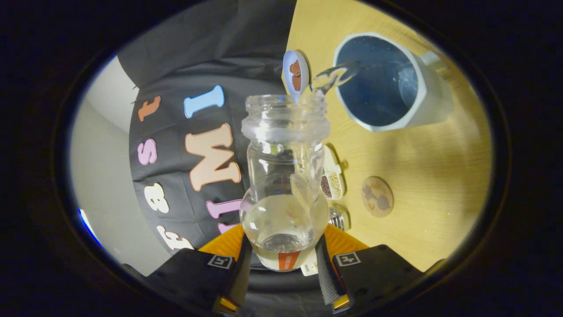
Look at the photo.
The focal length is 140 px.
For the round brown coaster at (377, 197) versus the small blue-rimmed disc at (295, 72), closer to the camera is the round brown coaster.
Between the spot at (273, 263) and the spot at (229, 192), the one that comes first in depth is the spot at (273, 263).
The spot at (219, 124) is at a depth of 68.1 centimetres.
Measured point to point, the small blue-rimmed disc at (295, 72) and the round brown coaster at (377, 197) are 49.1 centimetres apart.
